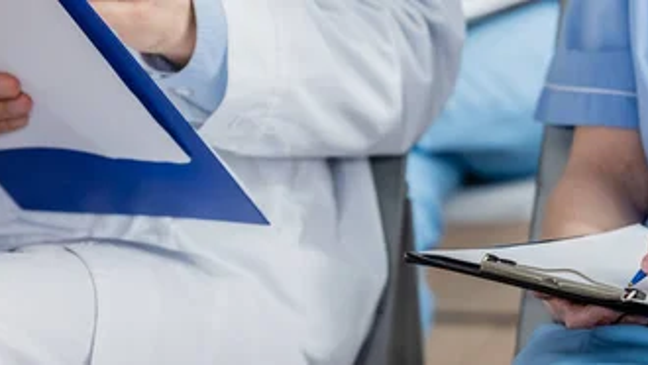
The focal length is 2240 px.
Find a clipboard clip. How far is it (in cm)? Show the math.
Position in the image: (558, 281)
Edge pixels: (482, 261), (645, 299)
Size in the image = sqrt((645 - 482)**2 + (299 - 261)**2) = 167 px
Actual size ~ 10.7 cm
Distance = focal length * actual size / size in the image = 2240 * 10.7 / 167 = 143.5 cm
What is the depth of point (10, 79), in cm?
165.1
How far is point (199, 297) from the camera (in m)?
1.726
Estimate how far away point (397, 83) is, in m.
1.813
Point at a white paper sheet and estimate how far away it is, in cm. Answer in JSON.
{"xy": [623, 265], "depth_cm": 154.4}
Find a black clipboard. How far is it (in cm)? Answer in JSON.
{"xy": [605, 293], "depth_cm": 142.1}
